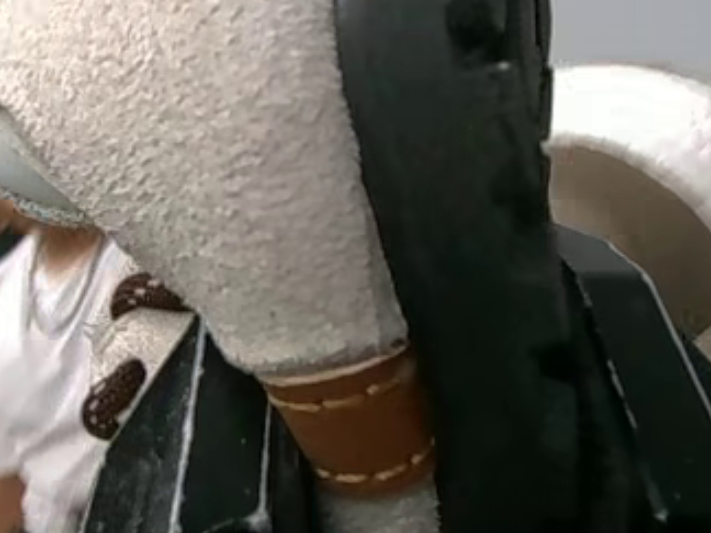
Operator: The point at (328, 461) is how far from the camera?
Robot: 6.5 centimetres
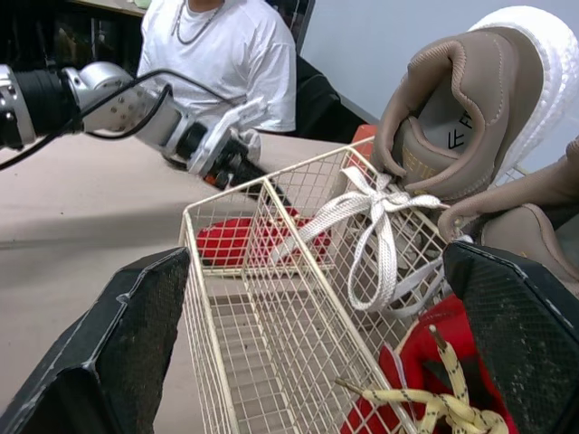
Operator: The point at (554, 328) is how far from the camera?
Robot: 6.2 centimetres
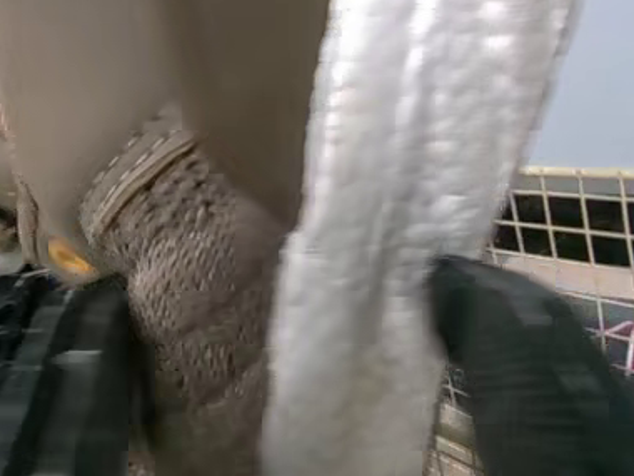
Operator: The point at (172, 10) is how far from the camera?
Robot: 7.8 centimetres
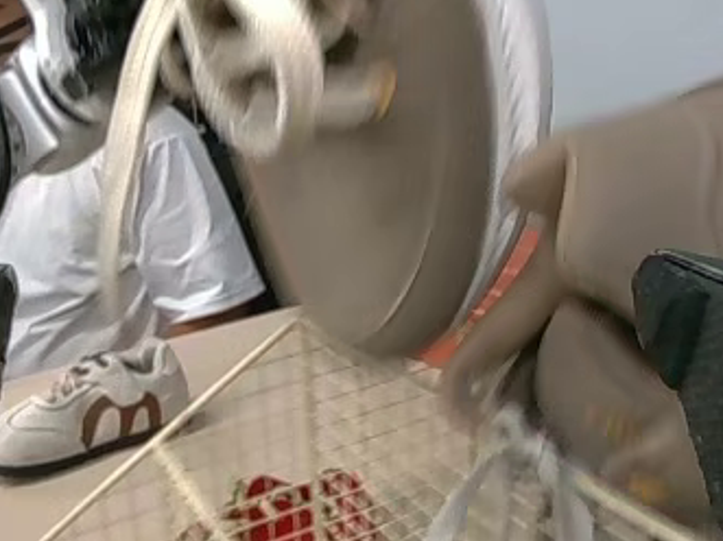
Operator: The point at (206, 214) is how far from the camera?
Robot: 95.7 centimetres
